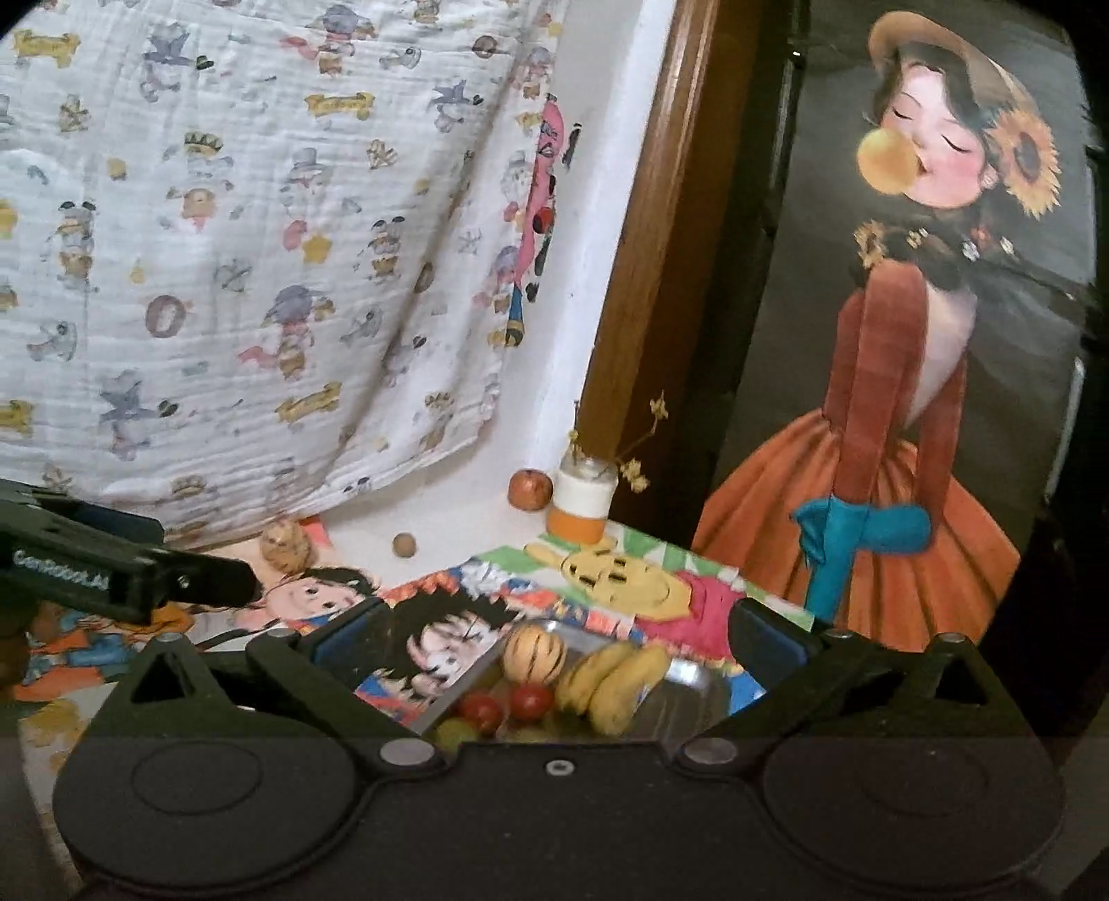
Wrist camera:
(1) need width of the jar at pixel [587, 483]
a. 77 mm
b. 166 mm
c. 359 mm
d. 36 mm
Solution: a
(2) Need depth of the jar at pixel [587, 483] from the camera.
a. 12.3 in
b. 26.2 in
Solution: b
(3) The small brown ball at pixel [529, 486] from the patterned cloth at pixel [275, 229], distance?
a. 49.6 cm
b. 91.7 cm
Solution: a
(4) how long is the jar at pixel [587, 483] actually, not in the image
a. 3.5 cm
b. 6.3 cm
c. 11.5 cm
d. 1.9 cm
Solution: c
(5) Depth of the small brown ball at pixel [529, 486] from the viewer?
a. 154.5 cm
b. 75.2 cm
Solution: b
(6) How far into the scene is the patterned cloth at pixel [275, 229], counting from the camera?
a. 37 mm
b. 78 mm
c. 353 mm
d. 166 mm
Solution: c
